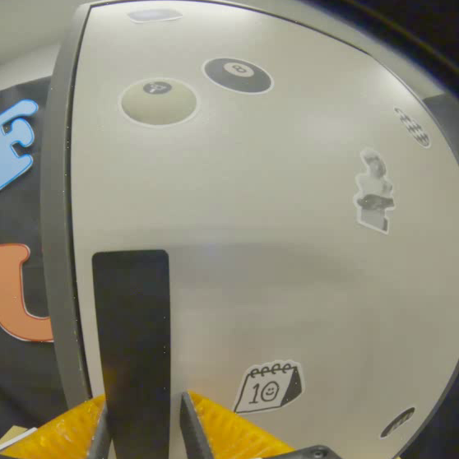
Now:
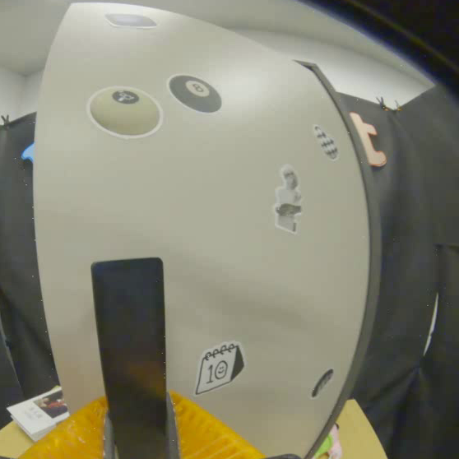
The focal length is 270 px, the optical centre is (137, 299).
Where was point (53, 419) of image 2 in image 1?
out of view
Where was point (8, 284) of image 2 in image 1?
out of view
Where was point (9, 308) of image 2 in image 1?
out of view
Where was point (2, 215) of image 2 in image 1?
out of view
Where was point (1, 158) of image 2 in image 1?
out of view
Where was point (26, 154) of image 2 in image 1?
out of view
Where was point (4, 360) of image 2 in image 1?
out of view
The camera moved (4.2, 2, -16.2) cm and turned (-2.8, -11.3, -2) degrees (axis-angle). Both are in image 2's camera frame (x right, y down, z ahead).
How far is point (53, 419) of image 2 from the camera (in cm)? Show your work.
Same point in image 1: out of view, so can't triangulate
Estimated depth: about 62.1 cm
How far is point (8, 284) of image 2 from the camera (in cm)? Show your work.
Same point in image 1: out of view, so can't triangulate
Estimated depth: about 89.9 cm
